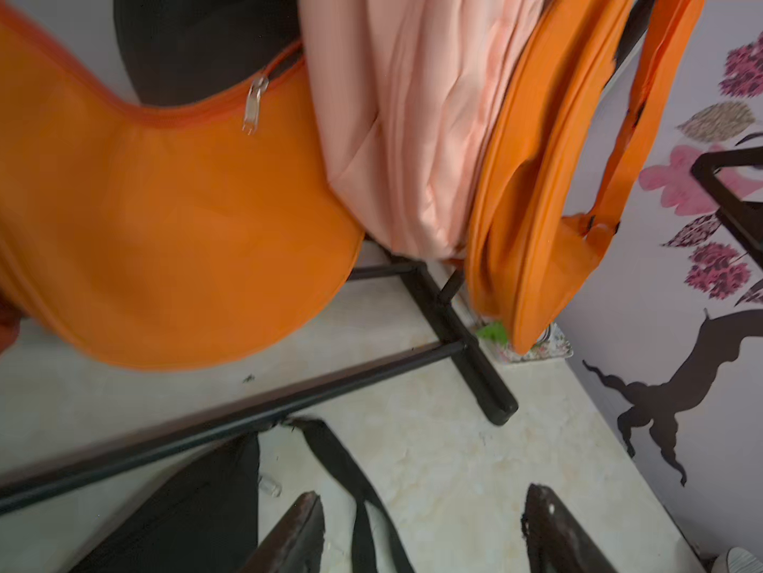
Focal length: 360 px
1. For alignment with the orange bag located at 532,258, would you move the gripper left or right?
Hmm, right.
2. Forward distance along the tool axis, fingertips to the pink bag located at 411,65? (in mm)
Approximately 114 millimetres.
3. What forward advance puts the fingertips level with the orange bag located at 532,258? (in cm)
That'd be 13.3 centimetres.
